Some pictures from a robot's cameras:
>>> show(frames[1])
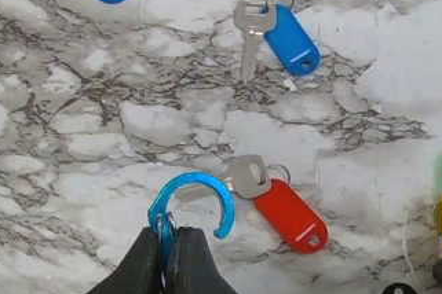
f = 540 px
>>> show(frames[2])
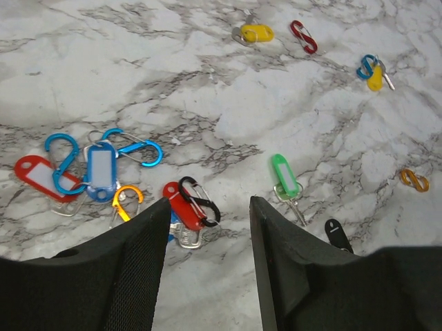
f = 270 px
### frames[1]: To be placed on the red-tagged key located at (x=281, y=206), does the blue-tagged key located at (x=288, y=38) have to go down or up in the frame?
Down

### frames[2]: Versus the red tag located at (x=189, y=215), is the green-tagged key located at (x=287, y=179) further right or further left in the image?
Right

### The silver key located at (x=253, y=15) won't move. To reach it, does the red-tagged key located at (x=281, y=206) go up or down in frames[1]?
Up

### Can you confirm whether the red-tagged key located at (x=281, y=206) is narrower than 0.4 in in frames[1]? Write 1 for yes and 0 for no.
0

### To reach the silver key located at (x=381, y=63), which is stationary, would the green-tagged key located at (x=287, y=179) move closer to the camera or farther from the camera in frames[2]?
Farther

